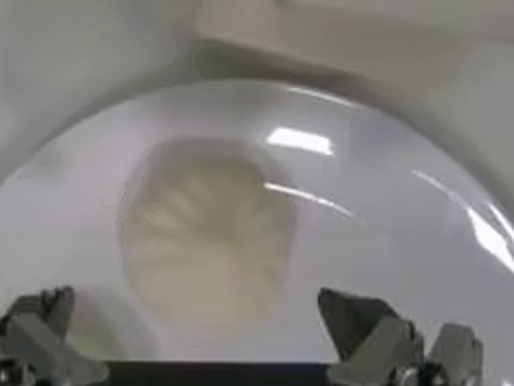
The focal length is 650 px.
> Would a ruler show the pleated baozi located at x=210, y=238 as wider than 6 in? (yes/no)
No.
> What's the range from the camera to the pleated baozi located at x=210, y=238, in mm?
322 mm.
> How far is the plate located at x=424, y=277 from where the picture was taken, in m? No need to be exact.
0.32 m.
